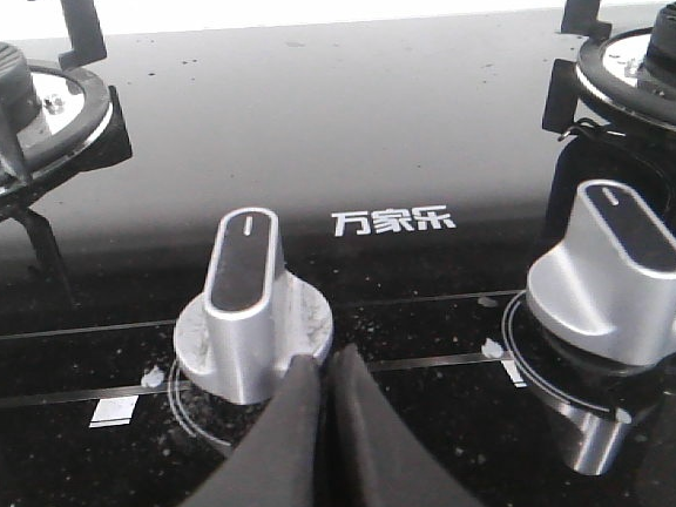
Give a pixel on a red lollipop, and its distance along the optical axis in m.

red lollipop not visible

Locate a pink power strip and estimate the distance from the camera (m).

not in this picture

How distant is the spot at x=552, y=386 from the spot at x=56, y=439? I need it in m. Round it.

0.14

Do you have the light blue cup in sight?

no

